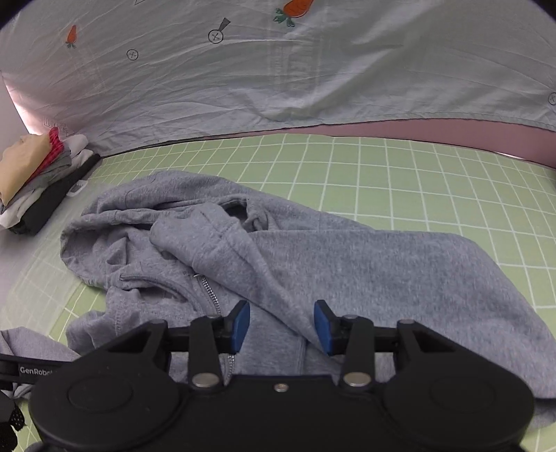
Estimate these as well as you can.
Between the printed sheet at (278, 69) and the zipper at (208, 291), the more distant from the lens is the printed sheet.
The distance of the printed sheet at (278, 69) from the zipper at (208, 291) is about thirty-three centimetres.
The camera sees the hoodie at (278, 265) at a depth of twenty-one centimetres.
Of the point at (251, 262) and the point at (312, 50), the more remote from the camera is the point at (312, 50).
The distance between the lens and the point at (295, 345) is sixteen centimetres.
